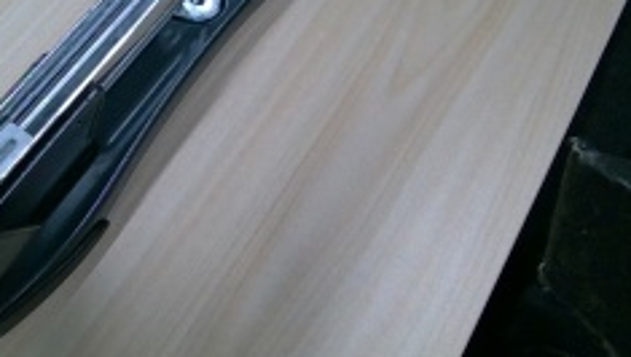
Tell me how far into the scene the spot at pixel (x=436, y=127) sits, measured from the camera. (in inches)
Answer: About 9.2 inches.
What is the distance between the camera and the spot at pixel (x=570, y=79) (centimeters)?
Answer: About 25.4 centimeters.
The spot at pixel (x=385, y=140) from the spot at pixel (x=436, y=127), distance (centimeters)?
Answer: About 2.2 centimeters.
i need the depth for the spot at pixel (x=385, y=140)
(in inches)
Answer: 8.9 inches, roughly.
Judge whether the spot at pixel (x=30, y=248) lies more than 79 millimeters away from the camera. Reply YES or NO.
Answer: YES
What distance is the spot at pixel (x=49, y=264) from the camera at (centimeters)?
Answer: Maybe 17.1 centimeters.
